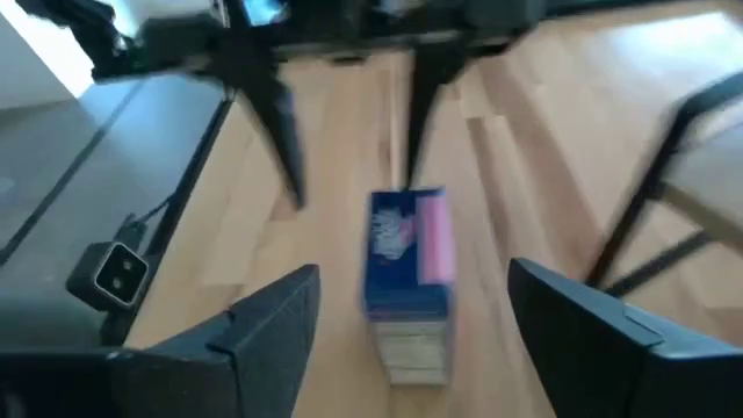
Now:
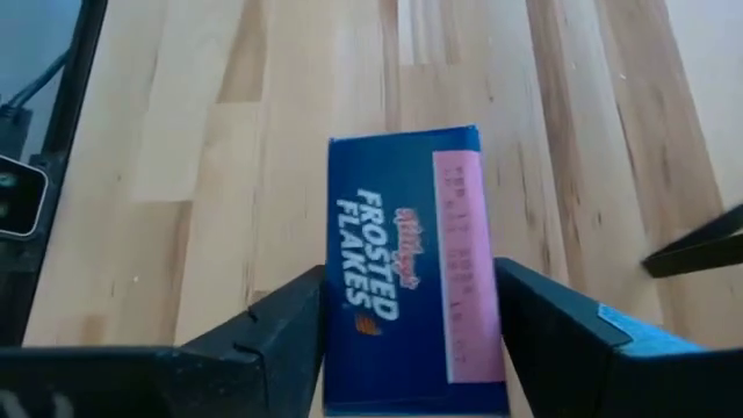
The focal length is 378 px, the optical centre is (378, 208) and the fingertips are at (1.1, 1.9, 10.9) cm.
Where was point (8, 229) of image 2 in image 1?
[119, 297]
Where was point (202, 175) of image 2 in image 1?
[254, 266]
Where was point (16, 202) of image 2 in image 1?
[127, 280]
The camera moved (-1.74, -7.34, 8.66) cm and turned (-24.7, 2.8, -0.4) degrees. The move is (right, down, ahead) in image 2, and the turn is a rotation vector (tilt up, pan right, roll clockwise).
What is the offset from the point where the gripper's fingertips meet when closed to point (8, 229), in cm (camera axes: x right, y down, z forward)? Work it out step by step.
Match in image 1: (119, 297)
Lens distortion: small
Without the rotation = (119, 297) rotated by (24.7, -2.8, 0.4) degrees = (93, 130)
Disparity in y = 130 - 229 = -99 px
Pixels from centre = 130 - 208 = -78 px
Depth = (focal length * move down - pixels from centre * move ahead) / disparity = (378 * (-7.34) - (-78) * 8.66) / (-99) = (-2774.52 - (-675.48)) / (-99) = -2099.04 / (-99) = 21.2 cm
Right of the camera ≈ -21.0 cm
Down from the camera ≈ 1.2 cm
Offset = (right, down, depth) - fingertips = (-21.0, 1.2, 21.2) - (1.1, 1.9, 10.9) = (-22.1, -0.7, 10.3) cm
Between the fingers? no
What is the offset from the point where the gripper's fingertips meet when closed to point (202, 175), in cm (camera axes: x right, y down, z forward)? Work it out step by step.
Match in image 1: (254, 266)
Lens distortion: small
Without the rotation = (254, 266) rotated by (24.7, -2.8, 0.4) degrees = (229, 98)
Disparity in y = 98 - 175 = -77 px
Pixels from centre = 98 - 208 = -110 px
Depth = (focal length * move down - pixels from centre * move ahead) / disparity = (378 * (-7.34) - (-110) * 8.66) / (-77) = (-2774.52 - (-952.6)) / (-77) = -1821.92 / (-77) = 23.7 cm
Right of the camera = (x - centre x) * depth / focal length = (202 - 378) * 23.7 / 378 = -11.0 cm
Down from the camera = (y - centre y) * depth / focal length = (175 - 208) * 23.7 / 378 = -2.1 cm
Offset = (right, down, depth) - fingertips = (-11.0, -2.1, 23.7) - (1.1, 1.9, 10.9) = (-12.1, -4.0, 12.8) cm
Between the fingers? no
